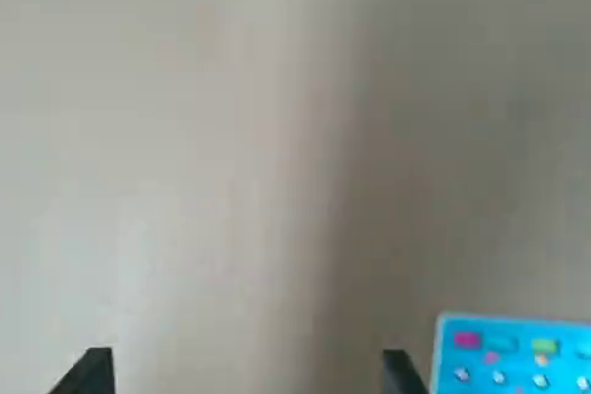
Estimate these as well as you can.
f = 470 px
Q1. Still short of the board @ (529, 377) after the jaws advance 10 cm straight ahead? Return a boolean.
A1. true

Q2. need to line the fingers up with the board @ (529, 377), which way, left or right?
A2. right

